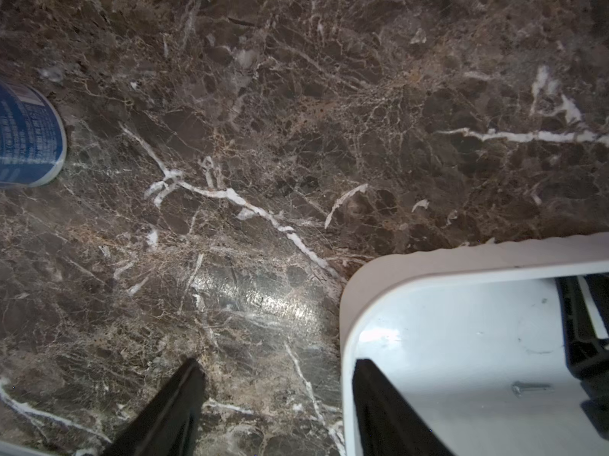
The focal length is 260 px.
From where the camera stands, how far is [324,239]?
0.642 ft

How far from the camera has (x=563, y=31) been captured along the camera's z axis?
6.96 inches

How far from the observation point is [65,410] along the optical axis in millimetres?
214

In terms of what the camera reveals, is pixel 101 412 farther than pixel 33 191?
Yes

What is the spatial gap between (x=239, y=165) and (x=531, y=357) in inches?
10.77

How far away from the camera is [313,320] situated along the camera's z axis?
0.691ft

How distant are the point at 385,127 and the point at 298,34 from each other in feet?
0.261

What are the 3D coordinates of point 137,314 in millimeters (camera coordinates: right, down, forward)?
(-139, 67, 198)

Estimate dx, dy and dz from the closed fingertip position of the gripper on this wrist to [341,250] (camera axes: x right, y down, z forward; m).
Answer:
(0.036, -0.034, 0.104)

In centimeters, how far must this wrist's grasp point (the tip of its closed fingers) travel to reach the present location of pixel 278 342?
12.5

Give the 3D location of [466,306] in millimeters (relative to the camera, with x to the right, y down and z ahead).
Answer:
(124, 57, 214)

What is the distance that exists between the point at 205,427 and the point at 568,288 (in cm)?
29.7

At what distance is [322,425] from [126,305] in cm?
19.8

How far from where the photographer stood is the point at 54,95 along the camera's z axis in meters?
0.158

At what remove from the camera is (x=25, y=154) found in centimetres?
13.6

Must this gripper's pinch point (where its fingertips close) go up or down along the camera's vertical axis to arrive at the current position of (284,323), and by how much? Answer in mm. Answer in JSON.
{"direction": "down", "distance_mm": 23}

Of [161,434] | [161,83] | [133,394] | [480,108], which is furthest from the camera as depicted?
[133,394]

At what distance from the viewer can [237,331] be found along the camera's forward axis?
0.682 ft

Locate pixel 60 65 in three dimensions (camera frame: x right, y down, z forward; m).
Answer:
(-0.163, -0.102, 0.154)

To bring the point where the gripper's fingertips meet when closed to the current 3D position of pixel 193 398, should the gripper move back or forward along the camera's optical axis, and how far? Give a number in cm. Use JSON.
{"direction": "back", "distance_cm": 2.1}

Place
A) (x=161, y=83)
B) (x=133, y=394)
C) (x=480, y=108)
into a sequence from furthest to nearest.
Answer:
1. (x=133, y=394)
2. (x=480, y=108)
3. (x=161, y=83)

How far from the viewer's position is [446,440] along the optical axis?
0.719ft

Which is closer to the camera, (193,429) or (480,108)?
(193,429)

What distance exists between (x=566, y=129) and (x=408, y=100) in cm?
10.9

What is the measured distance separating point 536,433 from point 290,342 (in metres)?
0.201

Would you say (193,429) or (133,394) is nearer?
(193,429)

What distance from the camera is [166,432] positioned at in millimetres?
58
